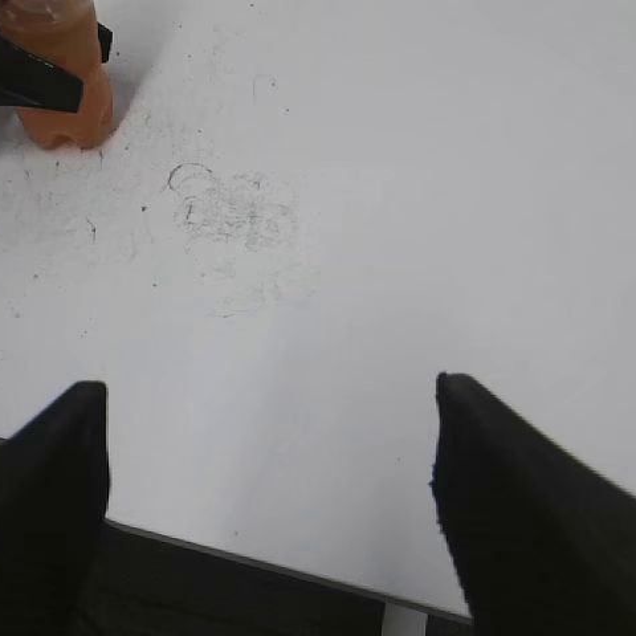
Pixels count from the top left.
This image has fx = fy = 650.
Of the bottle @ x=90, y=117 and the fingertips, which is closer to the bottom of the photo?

the fingertips

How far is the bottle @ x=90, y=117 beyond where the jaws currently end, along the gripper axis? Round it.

0.33 m

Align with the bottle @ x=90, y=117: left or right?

left

